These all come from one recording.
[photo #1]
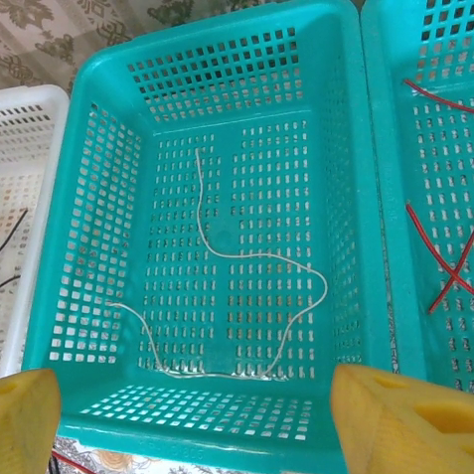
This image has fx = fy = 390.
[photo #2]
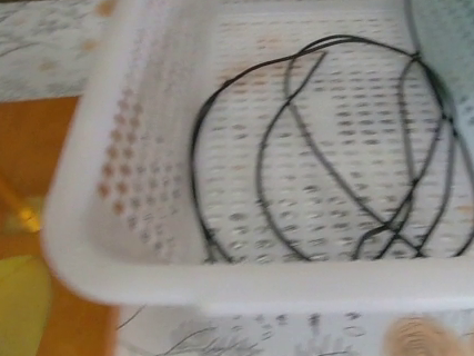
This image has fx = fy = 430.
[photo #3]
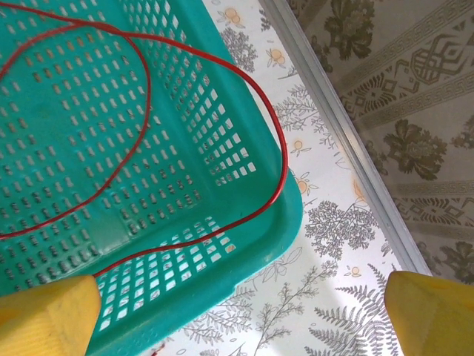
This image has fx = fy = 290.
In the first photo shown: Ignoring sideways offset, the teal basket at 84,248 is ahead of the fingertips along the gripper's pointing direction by 25.4 cm.
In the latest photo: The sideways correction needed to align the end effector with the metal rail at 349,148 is 13.9 cm to the right.
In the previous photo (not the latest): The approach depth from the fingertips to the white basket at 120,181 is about 10.0 cm.
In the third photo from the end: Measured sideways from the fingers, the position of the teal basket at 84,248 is 9.8 cm to the left.
